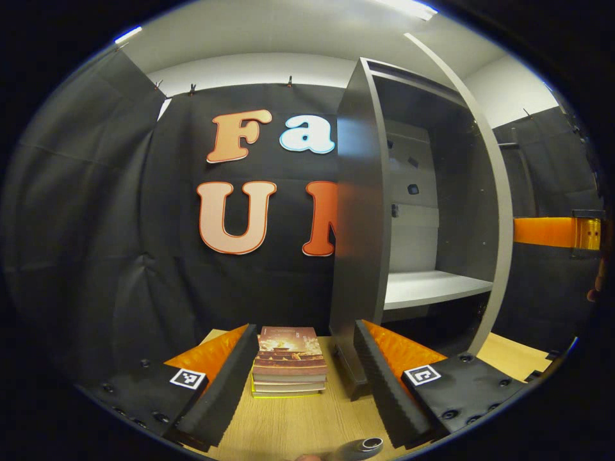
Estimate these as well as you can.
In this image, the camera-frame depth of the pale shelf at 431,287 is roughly 18.3cm.
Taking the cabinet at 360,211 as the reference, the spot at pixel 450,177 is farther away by 6.8cm.
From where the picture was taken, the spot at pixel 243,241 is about 34.8cm away.
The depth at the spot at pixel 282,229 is 35.0cm.
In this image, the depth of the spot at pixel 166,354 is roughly 33.9cm.
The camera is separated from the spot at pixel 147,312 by 33.8cm.
